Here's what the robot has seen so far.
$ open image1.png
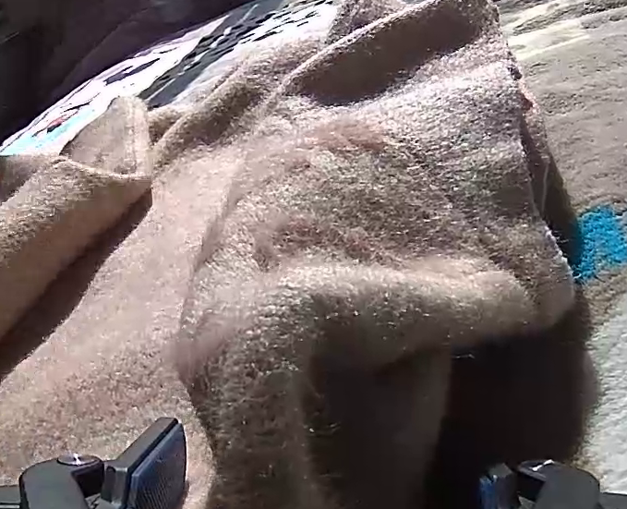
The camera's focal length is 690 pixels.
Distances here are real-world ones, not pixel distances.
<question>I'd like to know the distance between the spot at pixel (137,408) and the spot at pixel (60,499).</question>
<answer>9.2 cm.</answer>
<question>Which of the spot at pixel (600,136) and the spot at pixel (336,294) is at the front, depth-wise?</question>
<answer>The spot at pixel (336,294).</answer>
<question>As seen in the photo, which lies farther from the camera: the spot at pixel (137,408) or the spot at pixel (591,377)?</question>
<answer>The spot at pixel (137,408).</answer>
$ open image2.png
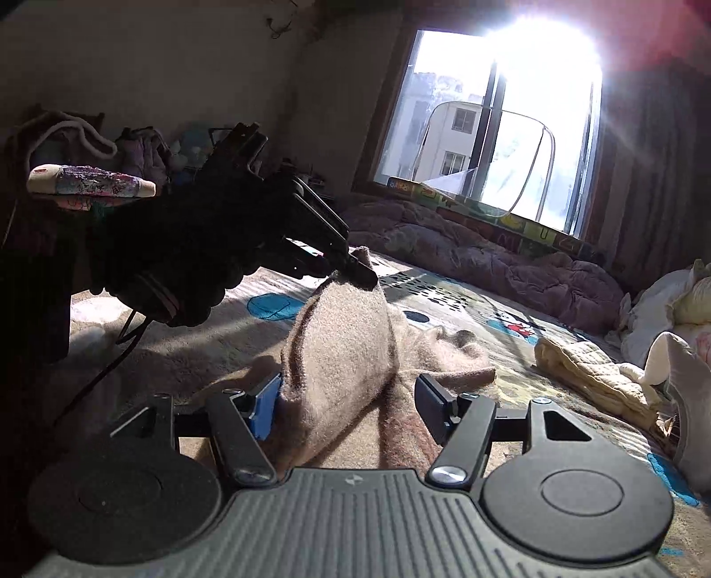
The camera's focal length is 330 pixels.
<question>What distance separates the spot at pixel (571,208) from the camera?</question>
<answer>153.5 cm.</answer>
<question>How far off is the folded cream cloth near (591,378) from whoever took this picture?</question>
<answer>43.8 cm.</answer>
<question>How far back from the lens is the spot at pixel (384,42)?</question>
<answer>179.2 cm.</answer>
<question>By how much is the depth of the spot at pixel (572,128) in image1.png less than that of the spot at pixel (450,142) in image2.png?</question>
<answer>154.3 cm.</answer>
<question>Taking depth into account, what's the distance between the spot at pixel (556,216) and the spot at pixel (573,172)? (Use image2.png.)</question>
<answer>30.2 cm.</answer>
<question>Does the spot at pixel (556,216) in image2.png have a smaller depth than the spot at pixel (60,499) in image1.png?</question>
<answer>No.</answer>
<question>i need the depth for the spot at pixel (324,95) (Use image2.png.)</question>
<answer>202.6 cm.</answer>
